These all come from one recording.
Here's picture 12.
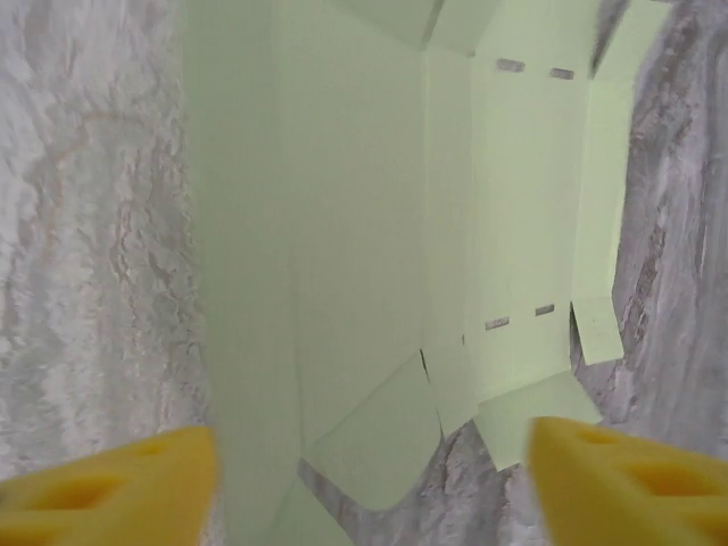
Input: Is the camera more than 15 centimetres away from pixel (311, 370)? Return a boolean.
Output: true
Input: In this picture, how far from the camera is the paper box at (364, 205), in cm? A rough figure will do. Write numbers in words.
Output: twenty centimetres
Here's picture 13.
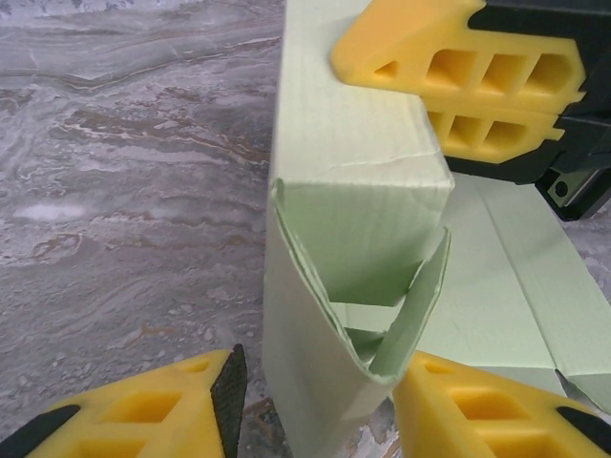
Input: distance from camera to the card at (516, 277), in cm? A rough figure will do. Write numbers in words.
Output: twenty-one centimetres
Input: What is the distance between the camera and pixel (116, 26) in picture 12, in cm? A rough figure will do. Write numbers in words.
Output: fourteen centimetres
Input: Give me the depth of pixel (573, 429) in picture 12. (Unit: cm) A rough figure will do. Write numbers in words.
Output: eight centimetres
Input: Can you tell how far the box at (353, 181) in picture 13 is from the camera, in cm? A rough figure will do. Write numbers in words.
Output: eight centimetres
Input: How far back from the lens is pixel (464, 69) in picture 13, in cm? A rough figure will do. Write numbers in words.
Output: ten centimetres
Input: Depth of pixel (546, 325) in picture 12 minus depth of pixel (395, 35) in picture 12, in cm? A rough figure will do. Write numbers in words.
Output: ten centimetres
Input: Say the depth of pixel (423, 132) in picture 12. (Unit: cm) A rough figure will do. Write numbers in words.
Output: twenty-two centimetres
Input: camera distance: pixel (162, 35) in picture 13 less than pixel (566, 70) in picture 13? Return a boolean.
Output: false
